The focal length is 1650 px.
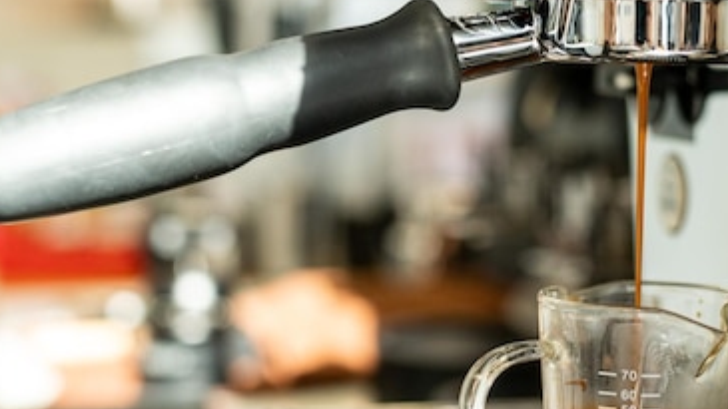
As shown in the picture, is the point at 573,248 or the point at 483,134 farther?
the point at 483,134

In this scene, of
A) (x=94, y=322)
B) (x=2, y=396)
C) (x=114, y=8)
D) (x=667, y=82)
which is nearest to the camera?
(x=667, y=82)

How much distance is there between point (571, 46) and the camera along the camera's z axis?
585mm

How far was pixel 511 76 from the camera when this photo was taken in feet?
9.07

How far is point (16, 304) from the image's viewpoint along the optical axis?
247 centimetres

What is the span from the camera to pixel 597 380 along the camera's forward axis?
613mm

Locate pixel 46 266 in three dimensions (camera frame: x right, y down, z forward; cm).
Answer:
(-53, 10, 275)

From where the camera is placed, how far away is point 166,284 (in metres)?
1.98

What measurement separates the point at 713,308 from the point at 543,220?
197cm

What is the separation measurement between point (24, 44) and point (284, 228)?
250 cm

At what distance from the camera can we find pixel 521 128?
9.01 ft

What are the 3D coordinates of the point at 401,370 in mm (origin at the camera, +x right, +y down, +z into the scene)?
(39, 172, 1712)

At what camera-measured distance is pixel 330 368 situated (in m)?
1.84

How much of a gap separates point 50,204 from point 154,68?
59 millimetres

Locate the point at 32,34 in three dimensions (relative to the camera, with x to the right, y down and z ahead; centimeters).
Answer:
(-105, -54, 528)

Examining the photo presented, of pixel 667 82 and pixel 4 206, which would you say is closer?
pixel 4 206

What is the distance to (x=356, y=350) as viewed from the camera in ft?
6.42

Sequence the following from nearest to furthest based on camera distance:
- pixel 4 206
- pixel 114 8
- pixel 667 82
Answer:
pixel 4 206 < pixel 667 82 < pixel 114 8

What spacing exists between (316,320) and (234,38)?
44.0 inches

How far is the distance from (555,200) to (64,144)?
2.06 m

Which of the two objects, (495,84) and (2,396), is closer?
(2,396)

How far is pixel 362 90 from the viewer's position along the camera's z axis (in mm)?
559

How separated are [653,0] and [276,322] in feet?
4.91
